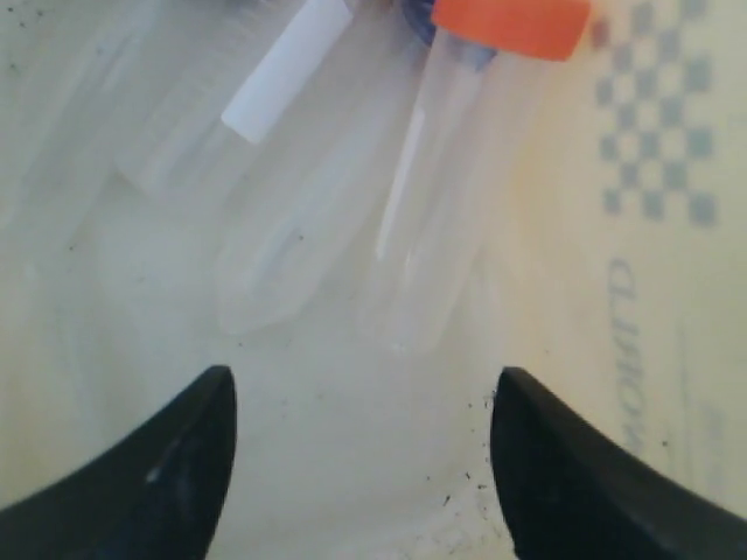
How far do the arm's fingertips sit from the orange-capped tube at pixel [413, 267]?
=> 78mm
